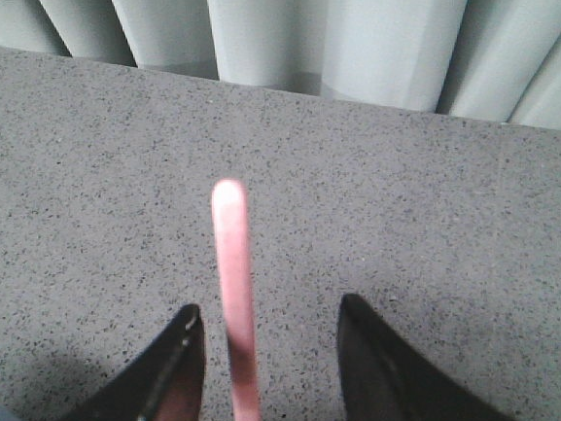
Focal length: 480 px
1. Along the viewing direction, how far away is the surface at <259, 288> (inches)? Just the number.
12.4
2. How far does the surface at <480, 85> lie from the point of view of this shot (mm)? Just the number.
359
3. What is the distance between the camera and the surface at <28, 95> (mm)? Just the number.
414
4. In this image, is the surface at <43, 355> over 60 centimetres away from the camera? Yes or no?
No.
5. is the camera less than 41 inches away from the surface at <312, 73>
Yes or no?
Yes.
